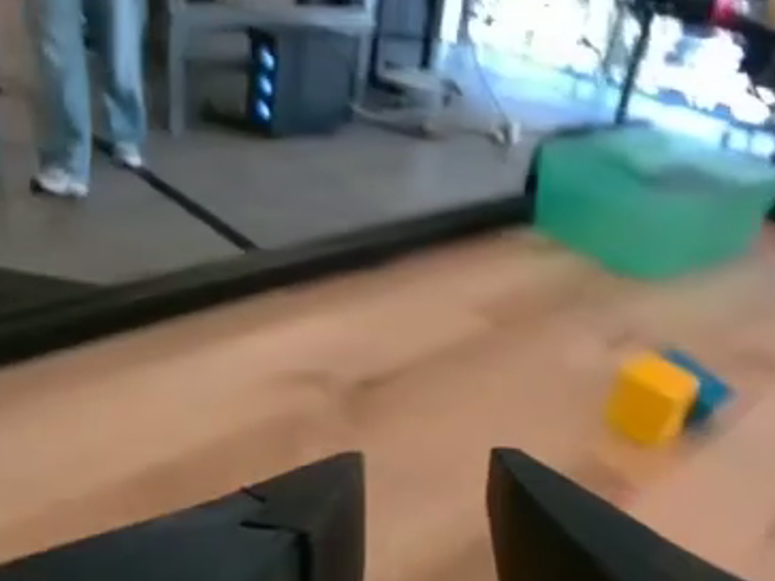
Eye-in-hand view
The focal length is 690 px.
The real-world width of the yellow cube at (656, 389) is close to thirty-two millimetres.
The camera's distance to the yellow cube at (656, 389) comes out to three hundred twenty-one millimetres.
